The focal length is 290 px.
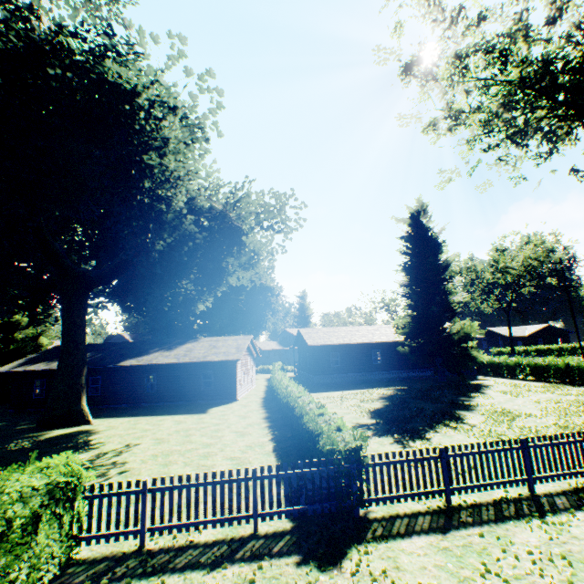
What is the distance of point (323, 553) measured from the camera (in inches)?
236

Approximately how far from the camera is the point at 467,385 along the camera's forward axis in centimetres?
2727

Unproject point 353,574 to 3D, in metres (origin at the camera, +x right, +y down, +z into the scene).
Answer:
(1.15, 5.25, 5.43)

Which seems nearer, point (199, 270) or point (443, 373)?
point (199, 270)

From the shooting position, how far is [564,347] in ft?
184

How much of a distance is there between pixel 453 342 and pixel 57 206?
1268 inches

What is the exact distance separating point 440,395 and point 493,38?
21880mm

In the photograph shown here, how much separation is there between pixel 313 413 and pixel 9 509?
8.15 metres

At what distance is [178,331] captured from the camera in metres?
44.8

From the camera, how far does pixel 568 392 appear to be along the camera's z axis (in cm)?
2091

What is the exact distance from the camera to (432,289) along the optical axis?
30.5m

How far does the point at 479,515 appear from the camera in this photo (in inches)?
279

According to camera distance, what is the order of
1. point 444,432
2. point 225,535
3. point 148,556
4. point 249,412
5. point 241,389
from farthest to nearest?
point 241,389 > point 249,412 > point 444,432 > point 225,535 > point 148,556

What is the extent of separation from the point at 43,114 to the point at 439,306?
34.9 meters

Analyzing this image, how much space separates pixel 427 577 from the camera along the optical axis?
5309mm

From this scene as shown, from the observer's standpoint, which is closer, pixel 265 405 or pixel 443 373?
pixel 265 405

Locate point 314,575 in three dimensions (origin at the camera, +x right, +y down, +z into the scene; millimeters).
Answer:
(420, 5325, 5488)

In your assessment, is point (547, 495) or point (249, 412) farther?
point (249, 412)

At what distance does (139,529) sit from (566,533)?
9367 mm

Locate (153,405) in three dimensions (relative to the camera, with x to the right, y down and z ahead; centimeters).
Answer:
(-1193, 981, 2520)

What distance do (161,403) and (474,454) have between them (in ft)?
79.4

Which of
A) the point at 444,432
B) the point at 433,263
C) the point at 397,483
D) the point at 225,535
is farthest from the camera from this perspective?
the point at 433,263

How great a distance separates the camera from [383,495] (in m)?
7.51
